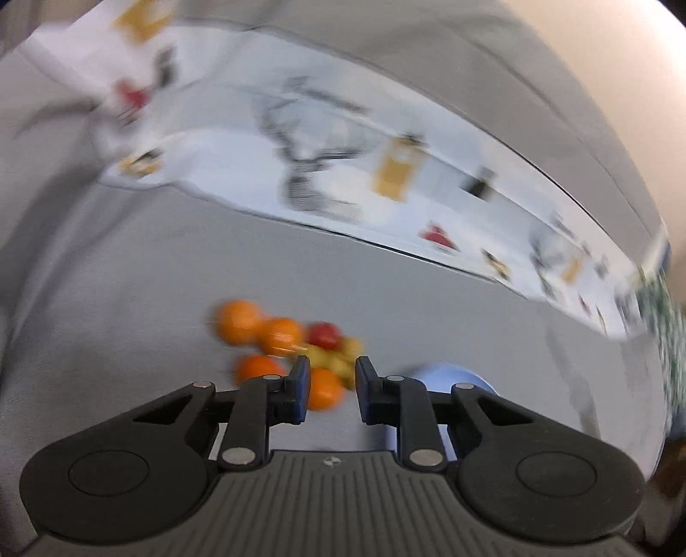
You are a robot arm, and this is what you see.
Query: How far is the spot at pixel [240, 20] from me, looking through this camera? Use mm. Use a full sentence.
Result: The spot at pixel [240, 20] sits 305 millimeters from the camera.
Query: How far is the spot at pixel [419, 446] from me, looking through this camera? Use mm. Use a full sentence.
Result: The spot at pixel [419, 446] sits 64 millimeters from the camera.
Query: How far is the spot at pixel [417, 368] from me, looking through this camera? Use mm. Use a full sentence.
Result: The spot at pixel [417, 368] sits 351 millimeters from the camera.
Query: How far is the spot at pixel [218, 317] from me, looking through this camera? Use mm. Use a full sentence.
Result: The spot at pixel [218, 317] sits 282 millimeters from the camera.
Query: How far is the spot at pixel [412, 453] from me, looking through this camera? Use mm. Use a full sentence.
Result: The spot at pixel [412, 453] sits 62 millimeters from the camera.
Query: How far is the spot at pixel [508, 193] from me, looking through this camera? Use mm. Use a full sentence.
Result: The spot at pixel [508, 193] sits 551 millimeters from the camera.
